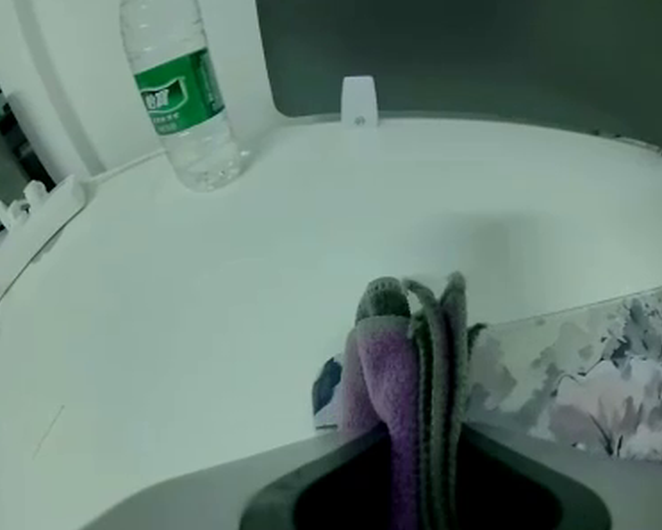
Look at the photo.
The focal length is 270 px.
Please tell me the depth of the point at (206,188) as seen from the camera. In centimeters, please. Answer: 26.9 centimeters
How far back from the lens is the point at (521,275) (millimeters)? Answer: 150 millimeters
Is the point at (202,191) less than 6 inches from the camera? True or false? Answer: false
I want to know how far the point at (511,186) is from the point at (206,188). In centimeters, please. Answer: 29.3 centimeters
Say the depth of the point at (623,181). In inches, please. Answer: 8.0 inches
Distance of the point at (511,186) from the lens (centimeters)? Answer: 21.2 centimeters
